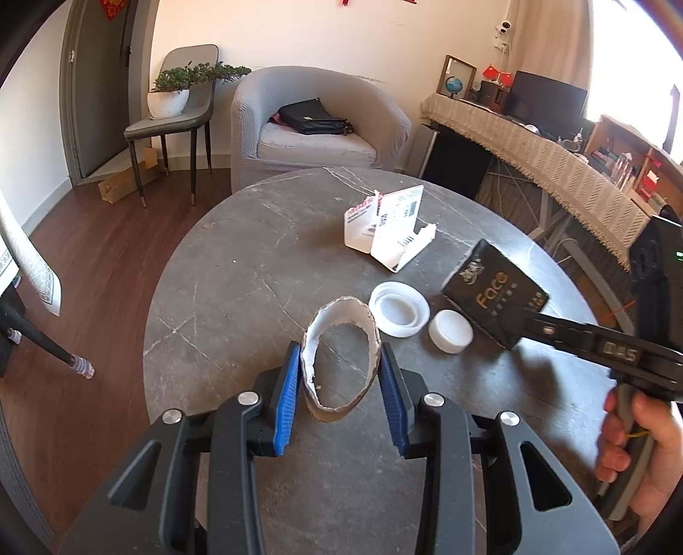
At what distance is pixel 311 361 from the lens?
0.393 feet

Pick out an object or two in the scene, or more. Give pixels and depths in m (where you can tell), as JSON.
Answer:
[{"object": "white ring lid", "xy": [399, 310]}, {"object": "opened white carton", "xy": [389, 233], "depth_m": 0.218}, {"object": "plant", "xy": [179, 107], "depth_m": 0.885}, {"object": "round grey table", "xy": [222, 278], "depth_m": 0.171}, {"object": "white cap", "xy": [450, 331], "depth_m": 0.164}, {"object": "torn cardboard tape ring", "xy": [340, 342]}]

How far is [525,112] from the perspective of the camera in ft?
3.40

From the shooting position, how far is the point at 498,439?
58 mm

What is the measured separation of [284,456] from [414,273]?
0.17 m

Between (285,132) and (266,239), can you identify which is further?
(285,132)

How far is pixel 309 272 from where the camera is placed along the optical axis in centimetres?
19.1

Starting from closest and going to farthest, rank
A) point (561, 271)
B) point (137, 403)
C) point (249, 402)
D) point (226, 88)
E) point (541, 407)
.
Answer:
point (249, 402), point (541, 407), point (561, 271), point (137, 403), point (226, 88)

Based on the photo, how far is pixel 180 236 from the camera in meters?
0.95

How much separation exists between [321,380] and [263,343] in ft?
0.13

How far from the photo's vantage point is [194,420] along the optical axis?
2.76 inches

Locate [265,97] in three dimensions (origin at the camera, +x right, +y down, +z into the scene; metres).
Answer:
(-0.326, -0.815, 0.909)

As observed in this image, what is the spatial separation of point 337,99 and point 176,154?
3.427ft

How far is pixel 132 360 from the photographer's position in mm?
562

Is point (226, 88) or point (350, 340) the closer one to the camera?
point (350, 340)

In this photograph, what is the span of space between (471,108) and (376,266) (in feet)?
4.38

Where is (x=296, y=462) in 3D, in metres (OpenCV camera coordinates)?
(-0.020, 0.085, 0.101)

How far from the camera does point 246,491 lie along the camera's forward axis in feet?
0.14
